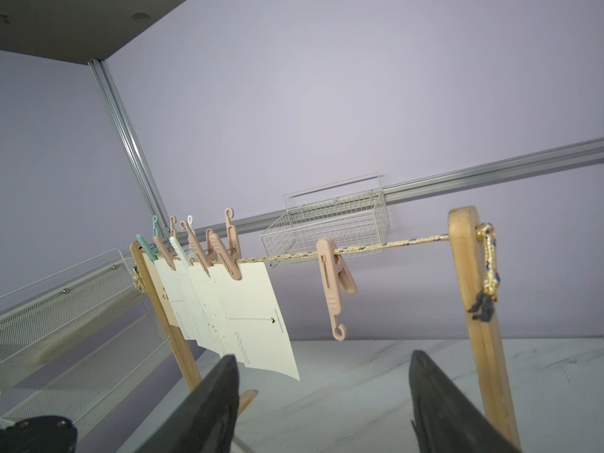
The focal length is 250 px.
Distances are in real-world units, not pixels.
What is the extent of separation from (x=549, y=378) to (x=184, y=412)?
0.701m

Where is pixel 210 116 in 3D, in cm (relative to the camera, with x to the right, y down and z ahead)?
(-25.1, -28.8, 72.7)

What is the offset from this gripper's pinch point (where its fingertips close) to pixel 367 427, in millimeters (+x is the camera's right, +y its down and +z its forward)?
(127, 332, 419)

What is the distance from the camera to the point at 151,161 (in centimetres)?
86.9

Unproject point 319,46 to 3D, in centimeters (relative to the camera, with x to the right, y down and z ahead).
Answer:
(4.2, -37.7, 56.1)

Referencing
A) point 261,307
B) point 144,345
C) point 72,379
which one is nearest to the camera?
point 261,307

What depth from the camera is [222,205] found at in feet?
2.666

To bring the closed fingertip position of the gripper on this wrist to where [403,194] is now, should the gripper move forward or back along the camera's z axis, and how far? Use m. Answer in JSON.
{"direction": "forward", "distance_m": 0.485}

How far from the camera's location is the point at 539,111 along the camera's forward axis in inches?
17.73

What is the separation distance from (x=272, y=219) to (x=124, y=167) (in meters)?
0.510

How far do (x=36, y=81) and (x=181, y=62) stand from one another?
35.3 cm

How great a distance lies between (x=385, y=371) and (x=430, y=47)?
2.230ft

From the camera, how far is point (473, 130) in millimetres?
498

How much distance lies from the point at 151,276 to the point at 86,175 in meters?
0.478

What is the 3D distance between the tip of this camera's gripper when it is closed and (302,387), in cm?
65.9

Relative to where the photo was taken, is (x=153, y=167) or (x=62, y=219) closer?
(x=62, y=219)

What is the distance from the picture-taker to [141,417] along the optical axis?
766 millimetres

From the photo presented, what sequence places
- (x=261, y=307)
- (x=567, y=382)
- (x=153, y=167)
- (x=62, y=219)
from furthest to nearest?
(x=153, y=167), (x=62, y=219), (x=567, y=382), (x=261, y=307)

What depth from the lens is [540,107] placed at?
17.65 inches

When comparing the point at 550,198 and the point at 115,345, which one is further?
the point at 115,345

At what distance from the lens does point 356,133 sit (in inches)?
23.08

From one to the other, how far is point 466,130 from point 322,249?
48.8 centimetres

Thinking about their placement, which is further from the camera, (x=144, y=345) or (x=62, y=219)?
(x=144, y=345)

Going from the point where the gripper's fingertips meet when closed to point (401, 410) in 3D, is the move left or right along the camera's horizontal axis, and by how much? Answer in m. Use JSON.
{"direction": "right", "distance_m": 0.201}

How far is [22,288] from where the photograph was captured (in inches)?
24.19

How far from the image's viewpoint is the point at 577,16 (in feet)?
1.291

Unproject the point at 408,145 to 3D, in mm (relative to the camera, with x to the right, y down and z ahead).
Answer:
(241, -171, 553)
